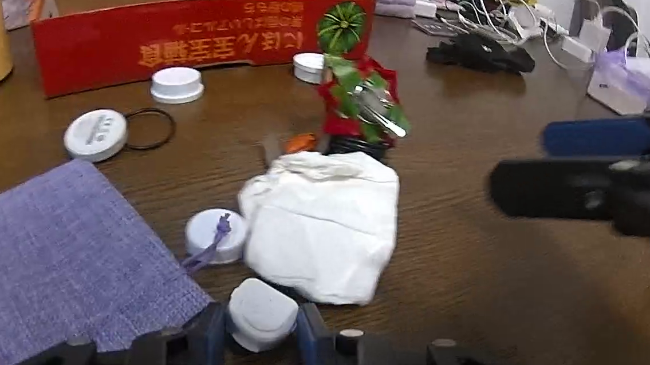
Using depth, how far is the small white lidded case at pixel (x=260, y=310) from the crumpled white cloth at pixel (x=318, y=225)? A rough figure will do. 6 centimeters.
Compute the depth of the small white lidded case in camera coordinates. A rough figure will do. 15 centimeters.
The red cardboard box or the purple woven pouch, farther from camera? The red cardboard box.
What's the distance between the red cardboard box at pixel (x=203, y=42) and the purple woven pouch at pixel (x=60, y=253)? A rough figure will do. 23 centimeters.
